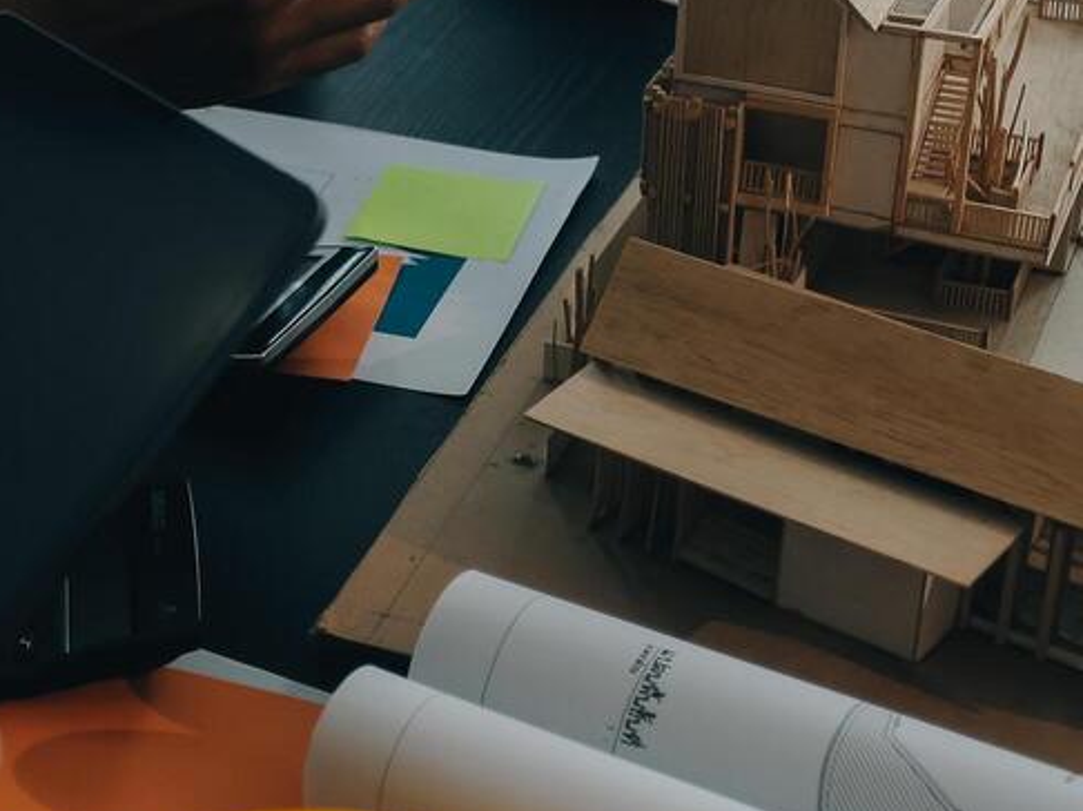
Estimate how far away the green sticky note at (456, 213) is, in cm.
107.5
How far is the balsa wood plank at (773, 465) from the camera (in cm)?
77.8
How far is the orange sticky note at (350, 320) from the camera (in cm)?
98.0
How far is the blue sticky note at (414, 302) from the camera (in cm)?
101.4
